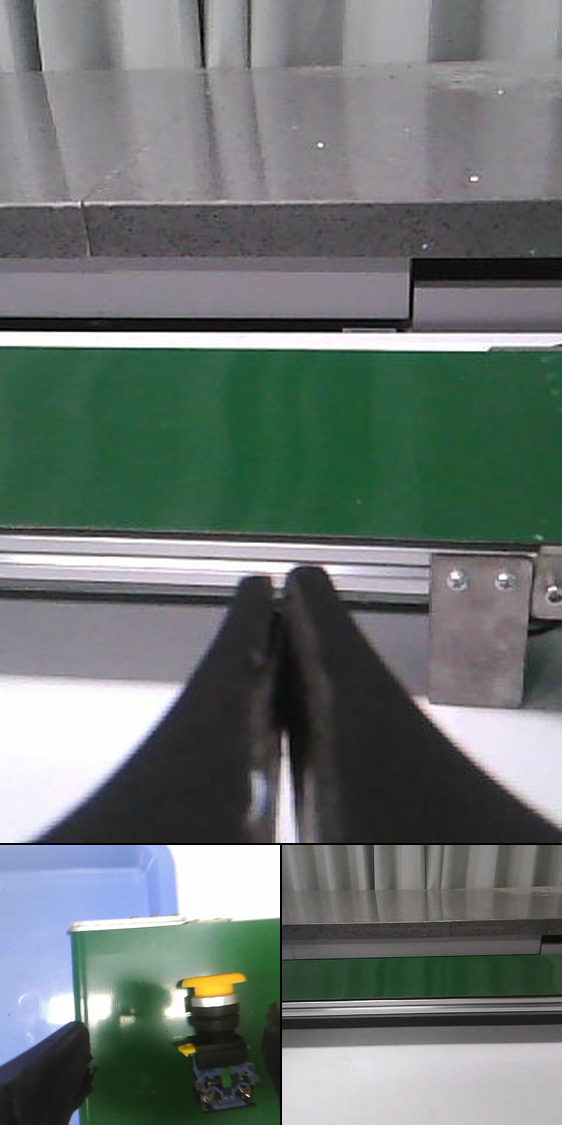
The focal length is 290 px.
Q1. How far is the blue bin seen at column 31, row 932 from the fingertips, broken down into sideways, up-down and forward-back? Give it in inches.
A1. Left by 4.6 inches / up by 0.8 inches / forward by 5.5 inches

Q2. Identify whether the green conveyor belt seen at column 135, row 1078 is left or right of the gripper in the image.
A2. Left

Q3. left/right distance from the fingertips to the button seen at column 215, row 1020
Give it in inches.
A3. Right by 0.9 inches

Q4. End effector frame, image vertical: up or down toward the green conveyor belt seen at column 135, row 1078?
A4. Down

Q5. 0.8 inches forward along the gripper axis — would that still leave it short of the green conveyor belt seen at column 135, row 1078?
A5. Yes

